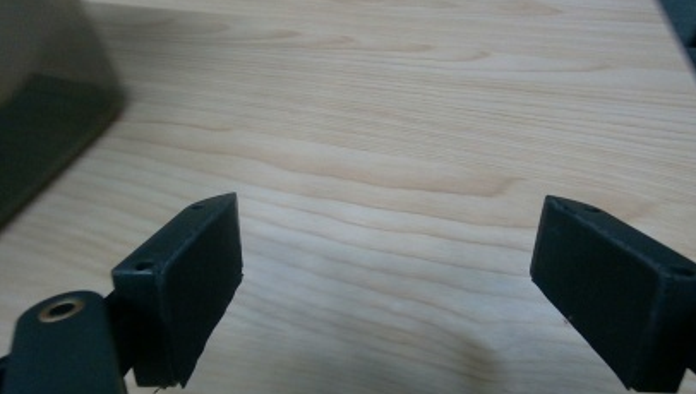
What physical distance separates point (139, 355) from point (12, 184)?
0.137 meters

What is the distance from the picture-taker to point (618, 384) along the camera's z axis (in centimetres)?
10.8

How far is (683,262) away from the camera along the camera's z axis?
0.064 meters

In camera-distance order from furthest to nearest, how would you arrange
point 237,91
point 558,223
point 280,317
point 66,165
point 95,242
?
1. point 237,91
2. point 66,165
3. point 95,242
4. point 280,317
5. point 558,223

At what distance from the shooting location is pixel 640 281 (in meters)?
0.065

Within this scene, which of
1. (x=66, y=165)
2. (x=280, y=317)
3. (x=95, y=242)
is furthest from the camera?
(x=66, y=165)

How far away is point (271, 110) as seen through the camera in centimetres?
19.0

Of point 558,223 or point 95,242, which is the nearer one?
point 558,223

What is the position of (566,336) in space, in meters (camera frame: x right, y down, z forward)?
(0.069, 0.044, 0.117)

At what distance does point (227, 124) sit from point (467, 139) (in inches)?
4.58

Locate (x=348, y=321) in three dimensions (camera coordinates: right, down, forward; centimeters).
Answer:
(0.0, 4.1, 12.1)

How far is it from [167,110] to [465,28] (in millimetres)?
184

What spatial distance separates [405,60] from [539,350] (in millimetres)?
163

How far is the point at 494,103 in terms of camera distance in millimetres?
188

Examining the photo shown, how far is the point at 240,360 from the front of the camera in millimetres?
115

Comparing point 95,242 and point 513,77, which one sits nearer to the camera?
point 95,242

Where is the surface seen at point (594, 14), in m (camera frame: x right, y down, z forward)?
(0.160, -0.119, 0.241)

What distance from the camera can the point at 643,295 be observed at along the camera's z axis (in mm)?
65

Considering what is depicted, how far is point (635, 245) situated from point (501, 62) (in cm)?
16.9

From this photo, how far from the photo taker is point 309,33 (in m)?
0.238

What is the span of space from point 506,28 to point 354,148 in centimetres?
14.4

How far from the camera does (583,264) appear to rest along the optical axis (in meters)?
0.078

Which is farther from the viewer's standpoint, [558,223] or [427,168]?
[427,168]
